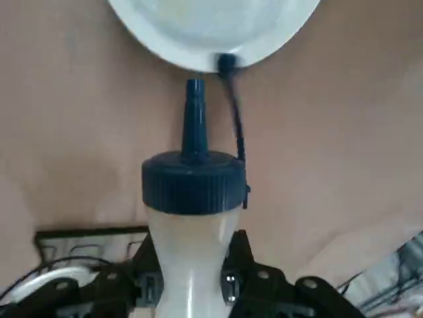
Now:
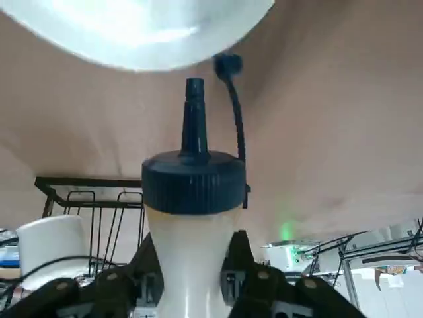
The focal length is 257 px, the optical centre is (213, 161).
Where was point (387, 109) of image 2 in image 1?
[368, 119]
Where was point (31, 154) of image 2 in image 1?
[45, 197]
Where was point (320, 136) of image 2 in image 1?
[321, 150]
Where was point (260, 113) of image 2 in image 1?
[277, 128]
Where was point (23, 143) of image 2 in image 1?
[44, 180]
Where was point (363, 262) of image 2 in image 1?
out of view
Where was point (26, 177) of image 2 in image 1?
[22, 234]
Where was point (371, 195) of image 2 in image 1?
[361, 219]
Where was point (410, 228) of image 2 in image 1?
[389, 274]
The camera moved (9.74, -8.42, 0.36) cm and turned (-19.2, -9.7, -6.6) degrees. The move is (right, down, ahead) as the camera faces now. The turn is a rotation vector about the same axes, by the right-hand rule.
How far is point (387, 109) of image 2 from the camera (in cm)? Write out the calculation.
In image 1: (368, 119)
Lens distortion: small
With the camera's turn undone = (368, 119) rotated by (19.2, 9.7, 6.6) degrees = (470, 35)
Shift in x = 470 - 387 = 83 px
Pixels from centre = 470 - 213 = 257 px
Depth = (focal length · move right - pixels from centre · move ahead) / shift = (257 · 9.74 - 257 · 0.36) / 83 = (2503.18 - 92.52) / 83 = 2410.66 / 83 = 29.0 cm
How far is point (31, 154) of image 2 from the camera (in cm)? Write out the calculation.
In image 1: (45, 197)
Lens distortion: small
With the camera's turn undone = (45, 197) rotated by (19.2, 9.7, 6.6) degrees = (101, 95)
Shift in x = 101 - 31 = 70 px
Pixels from centre = 101 - 213 = -112 px
Depth = (focal length · move right - pixels from centre · move ahead) / shift = (257 · 9.74 - (-112) · 0.36) / 70 = (2503.18 - (-40.32)) / 70 = 2543.5 / 70 = 36.3 cm
